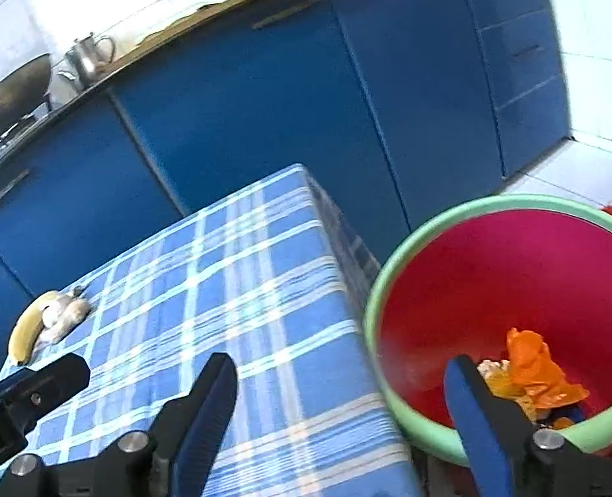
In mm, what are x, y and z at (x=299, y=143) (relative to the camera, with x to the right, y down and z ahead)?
(-17, -221, 837)

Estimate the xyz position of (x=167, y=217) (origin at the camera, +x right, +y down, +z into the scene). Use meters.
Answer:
(-0.281, -0.063, 0.787)

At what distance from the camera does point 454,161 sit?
103.0 cm

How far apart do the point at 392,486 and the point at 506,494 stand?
0.469ft

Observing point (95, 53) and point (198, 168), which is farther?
point (95, 53)

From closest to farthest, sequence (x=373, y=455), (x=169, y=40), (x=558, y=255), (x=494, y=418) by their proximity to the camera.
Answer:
(x=494, y=418) → (x=373, y=455) → (x=558, y=255) → (x=169, y=40)

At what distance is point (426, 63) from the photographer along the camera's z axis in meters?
0.873

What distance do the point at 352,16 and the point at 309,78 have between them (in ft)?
0.555

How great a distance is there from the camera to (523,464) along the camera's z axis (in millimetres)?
64

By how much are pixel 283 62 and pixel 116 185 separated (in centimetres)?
40.3

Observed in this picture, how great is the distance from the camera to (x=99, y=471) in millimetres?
65

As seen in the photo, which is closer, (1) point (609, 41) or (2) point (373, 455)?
(2) point (373, 455)

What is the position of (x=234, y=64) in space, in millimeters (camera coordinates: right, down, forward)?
(-142, -351, 714)

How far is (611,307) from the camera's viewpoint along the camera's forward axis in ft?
0.959

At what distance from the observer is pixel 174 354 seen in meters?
0.342

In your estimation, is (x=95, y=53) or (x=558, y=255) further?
(x=95, y=53)

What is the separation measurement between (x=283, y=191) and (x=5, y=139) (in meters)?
0.792

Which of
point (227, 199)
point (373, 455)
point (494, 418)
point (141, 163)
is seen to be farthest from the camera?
point (141, 163)

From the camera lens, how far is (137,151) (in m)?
0.712

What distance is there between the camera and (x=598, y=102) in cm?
102.1

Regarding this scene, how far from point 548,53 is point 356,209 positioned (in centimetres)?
83.1

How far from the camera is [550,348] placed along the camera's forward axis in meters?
0.390

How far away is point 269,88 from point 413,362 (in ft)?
2.003
